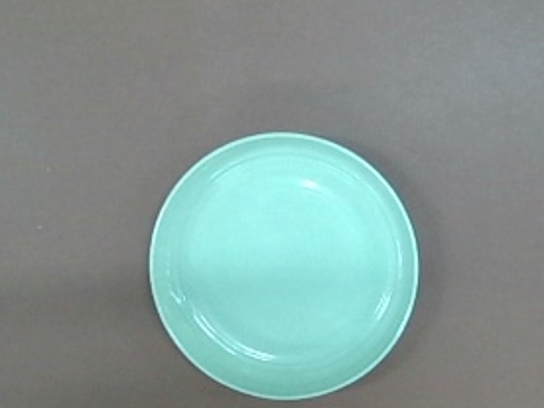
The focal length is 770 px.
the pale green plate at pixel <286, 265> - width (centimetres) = 19.9
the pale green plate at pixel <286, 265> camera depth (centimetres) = 58.2
